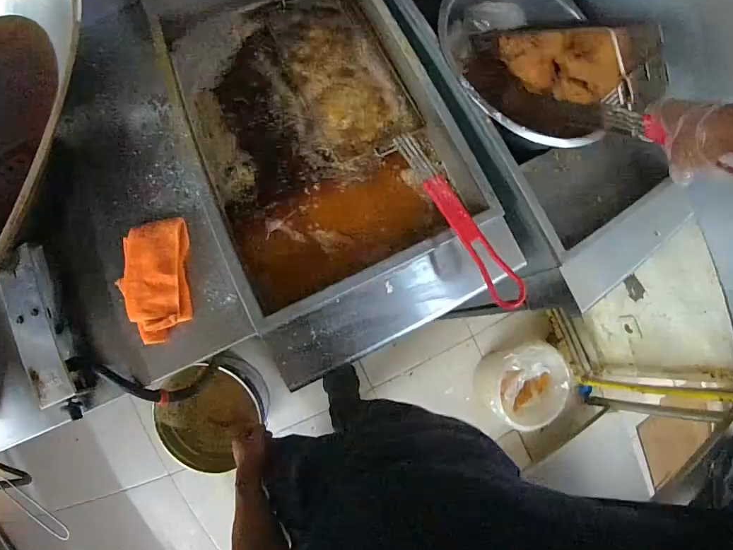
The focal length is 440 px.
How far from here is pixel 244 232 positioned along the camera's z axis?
64.1 cm

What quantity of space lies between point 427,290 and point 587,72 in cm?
42.2

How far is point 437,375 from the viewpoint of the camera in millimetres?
1463

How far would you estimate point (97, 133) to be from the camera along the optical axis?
2.110 ft

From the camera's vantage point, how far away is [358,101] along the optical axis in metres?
0.68

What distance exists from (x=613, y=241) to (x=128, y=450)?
5.040 ft

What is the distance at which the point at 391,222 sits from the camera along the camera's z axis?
0.66 m

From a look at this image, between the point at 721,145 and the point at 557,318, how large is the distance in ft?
4.14

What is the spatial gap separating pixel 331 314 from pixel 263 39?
483mm

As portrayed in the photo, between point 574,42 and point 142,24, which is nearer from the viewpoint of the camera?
point 574,42

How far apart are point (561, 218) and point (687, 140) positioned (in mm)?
467

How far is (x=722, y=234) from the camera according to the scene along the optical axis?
76.3cm

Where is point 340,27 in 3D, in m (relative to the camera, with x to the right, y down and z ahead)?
(-0.057, -0.437, 0.688)

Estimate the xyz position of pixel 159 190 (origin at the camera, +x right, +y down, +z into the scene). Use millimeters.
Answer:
(-339, -127, 642)

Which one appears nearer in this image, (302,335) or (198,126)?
(302,335)

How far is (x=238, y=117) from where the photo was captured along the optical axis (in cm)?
65.5

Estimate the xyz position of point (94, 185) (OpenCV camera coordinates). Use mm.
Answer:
(-478, -139, 640)

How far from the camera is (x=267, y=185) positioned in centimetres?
65.2

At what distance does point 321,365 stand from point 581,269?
0.42 meters

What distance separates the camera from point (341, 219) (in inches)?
25.77

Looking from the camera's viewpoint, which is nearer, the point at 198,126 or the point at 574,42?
the point at 574,42
